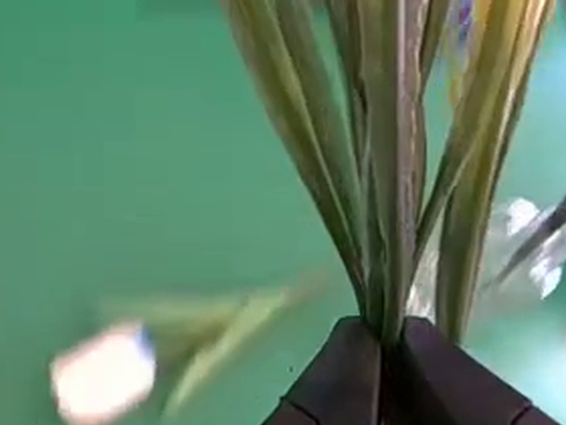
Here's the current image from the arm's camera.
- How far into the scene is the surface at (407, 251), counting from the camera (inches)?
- 4.2 inches
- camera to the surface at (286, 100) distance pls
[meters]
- 0.107 meters
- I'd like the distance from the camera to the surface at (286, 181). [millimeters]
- 425 millimeters
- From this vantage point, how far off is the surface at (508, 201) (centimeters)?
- 52.7 centimeters
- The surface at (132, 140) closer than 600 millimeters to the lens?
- yes
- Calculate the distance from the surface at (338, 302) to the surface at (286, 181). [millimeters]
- 85 millimeters
